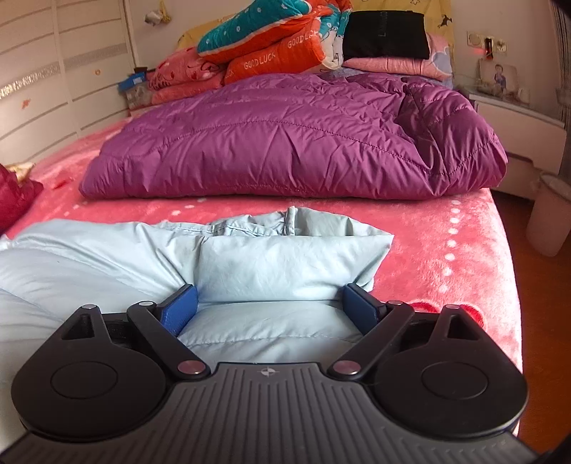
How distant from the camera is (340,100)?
0.257m

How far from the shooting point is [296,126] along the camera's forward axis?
211 mm

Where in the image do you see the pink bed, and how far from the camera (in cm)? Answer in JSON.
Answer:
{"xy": [446, 228], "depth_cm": 16.9}

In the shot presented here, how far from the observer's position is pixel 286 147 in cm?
20.9

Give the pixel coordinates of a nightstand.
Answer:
(518,121)

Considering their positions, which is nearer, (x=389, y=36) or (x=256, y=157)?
(x=256, y=157)

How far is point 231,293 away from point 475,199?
23.5cm

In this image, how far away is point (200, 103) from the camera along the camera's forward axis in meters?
0.322

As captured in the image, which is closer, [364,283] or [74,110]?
[364,283]

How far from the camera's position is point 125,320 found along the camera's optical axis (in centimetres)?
7.9

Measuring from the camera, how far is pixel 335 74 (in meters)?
0.890

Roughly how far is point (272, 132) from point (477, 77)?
140.8 cm

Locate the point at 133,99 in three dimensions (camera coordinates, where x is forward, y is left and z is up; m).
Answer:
(1.901, 1.233, 1.134)

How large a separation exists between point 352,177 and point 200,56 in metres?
1.310

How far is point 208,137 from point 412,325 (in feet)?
0.704

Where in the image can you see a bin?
(550, 218)

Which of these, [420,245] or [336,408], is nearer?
[336,408]

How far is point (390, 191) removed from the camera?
0.197m

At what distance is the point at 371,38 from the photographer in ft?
2.590

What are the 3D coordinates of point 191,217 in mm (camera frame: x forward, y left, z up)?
(231, 73, 9)
